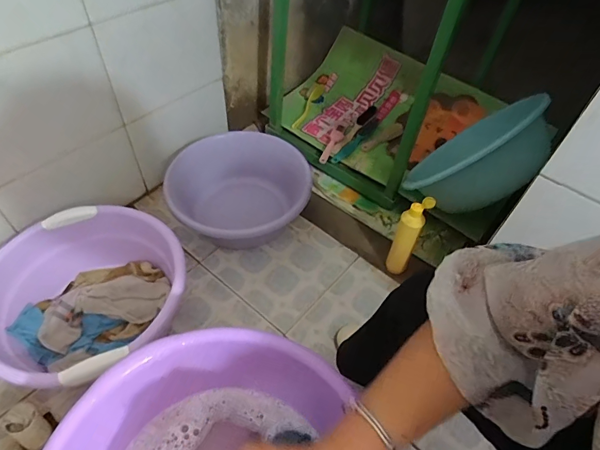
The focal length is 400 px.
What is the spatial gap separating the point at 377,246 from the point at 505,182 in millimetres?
340

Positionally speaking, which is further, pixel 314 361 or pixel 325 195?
pixel 325 195

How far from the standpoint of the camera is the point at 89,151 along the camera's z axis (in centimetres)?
95.8

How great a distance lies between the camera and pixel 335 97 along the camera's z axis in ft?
4.41

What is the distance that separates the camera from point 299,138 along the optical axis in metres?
1.26

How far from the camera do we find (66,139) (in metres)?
0.89

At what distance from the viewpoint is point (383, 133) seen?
4.096 ft

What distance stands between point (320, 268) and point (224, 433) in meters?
0.55

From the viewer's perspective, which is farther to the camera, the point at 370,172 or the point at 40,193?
the point at 370,172

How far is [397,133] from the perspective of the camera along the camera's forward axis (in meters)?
1.25

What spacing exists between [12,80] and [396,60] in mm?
1045

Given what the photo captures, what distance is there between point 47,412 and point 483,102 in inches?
54.27

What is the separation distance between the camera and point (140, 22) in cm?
97.0

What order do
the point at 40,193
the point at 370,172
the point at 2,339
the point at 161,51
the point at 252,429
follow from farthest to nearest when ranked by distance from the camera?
1. the point at 370,172
2. the point at 161,51
3. the point at 40,193
4. the point at 2,339
5. the point at 252,429

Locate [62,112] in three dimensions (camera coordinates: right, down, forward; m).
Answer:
(-0.507, -0.239, 0.853)

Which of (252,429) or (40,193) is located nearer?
(252,429)

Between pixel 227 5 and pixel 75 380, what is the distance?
3.091ft

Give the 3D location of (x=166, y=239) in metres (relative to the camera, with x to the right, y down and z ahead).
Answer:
(-0.286, 0.030, 0.854)

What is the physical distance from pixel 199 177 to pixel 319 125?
41.2cm

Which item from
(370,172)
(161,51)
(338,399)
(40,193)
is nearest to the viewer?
(338,399)

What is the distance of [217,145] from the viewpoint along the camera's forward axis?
3.610 ft

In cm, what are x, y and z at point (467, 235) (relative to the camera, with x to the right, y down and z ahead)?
(46.2, 2.8, 110.3)

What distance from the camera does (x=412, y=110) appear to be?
4.089 ft
